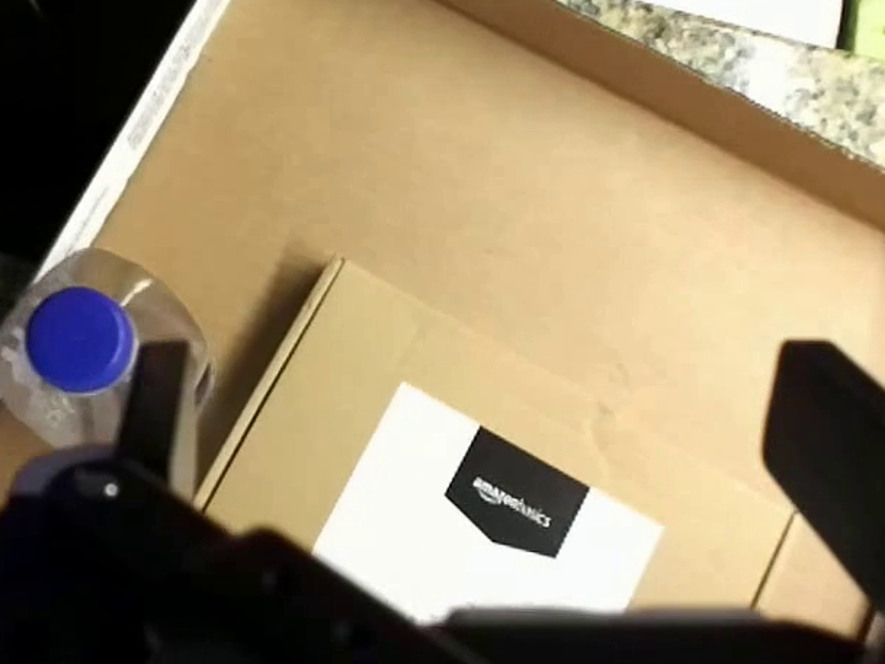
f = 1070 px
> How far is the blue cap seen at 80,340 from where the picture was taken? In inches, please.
11.9 in.
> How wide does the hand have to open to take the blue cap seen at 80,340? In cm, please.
3.1 cm.
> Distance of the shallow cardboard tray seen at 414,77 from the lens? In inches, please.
20.1 in.
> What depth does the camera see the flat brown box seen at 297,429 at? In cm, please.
45.3 cm.
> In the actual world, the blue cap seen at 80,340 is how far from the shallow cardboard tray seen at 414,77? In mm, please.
267 mm.
